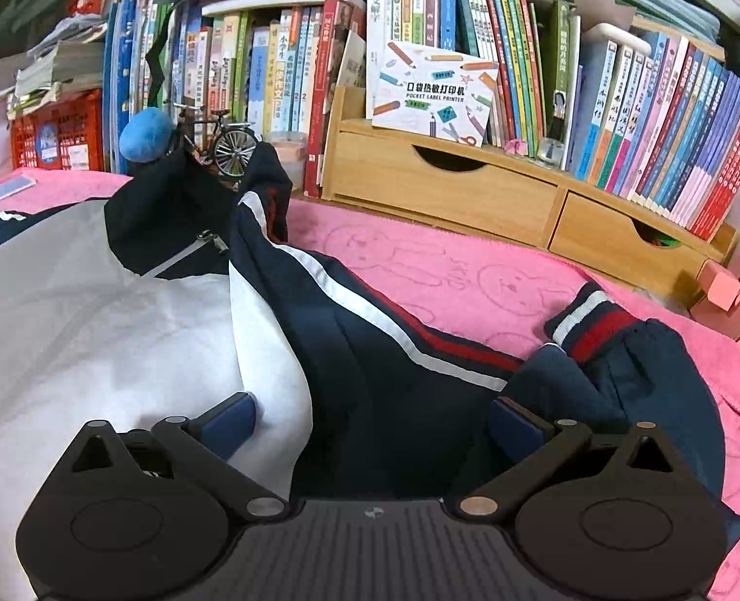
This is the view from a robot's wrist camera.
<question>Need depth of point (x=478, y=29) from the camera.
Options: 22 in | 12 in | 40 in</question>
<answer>12 in</answer>
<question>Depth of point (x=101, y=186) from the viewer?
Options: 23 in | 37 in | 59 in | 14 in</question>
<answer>14 in</answer>
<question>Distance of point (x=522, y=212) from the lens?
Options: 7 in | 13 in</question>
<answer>13 in</answer>
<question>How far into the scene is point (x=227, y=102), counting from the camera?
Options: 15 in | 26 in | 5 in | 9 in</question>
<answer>15 in</answer>
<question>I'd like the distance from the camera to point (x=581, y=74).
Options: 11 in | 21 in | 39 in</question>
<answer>11 in</answer>
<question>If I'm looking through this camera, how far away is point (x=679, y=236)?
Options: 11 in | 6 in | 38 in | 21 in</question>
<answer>11 in</answer>
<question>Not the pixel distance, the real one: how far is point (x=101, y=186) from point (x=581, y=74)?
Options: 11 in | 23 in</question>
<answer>23 in</answer>
